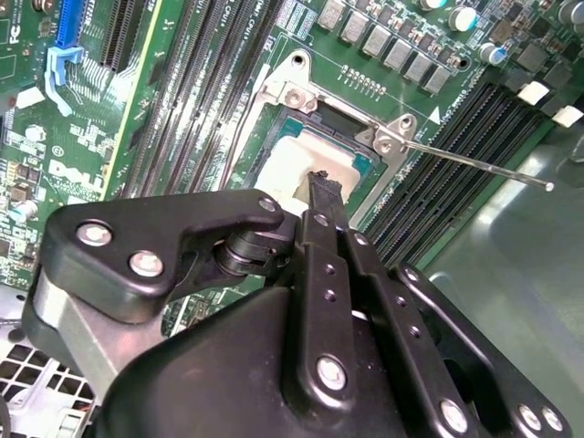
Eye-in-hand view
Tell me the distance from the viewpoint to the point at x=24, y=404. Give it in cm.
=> 22.5 cm.
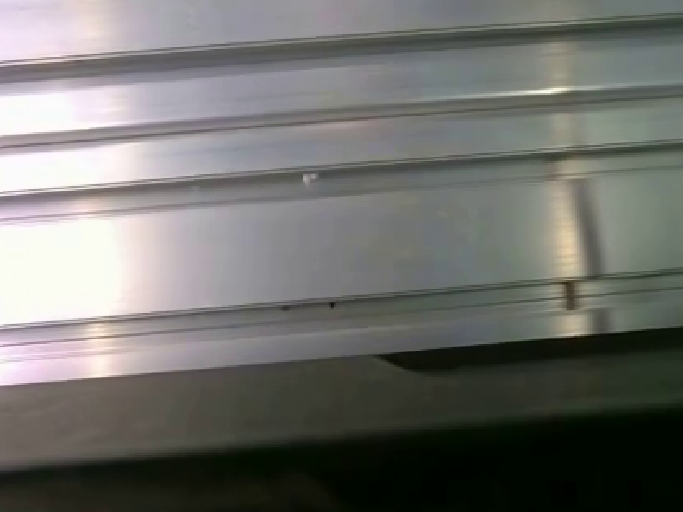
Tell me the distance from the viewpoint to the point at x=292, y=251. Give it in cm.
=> 20.4 cm.
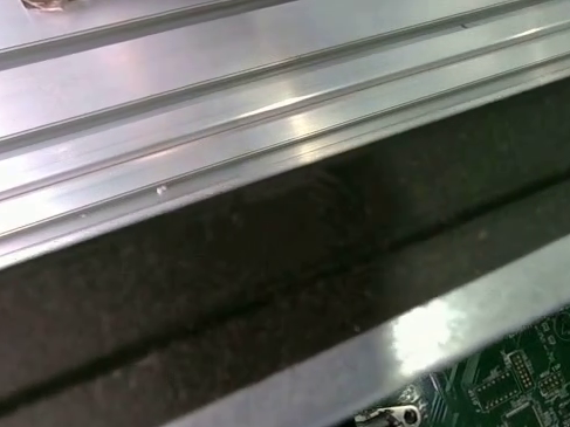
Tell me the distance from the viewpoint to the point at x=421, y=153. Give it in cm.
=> 3.7 cm.
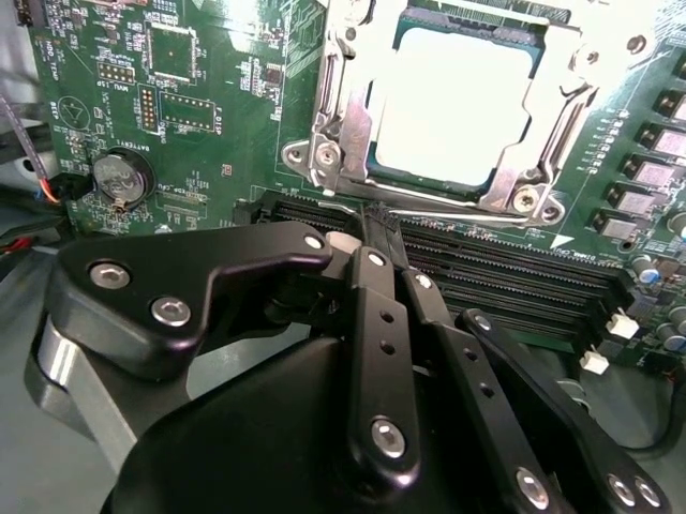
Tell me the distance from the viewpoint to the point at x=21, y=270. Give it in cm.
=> 17.3 cm.
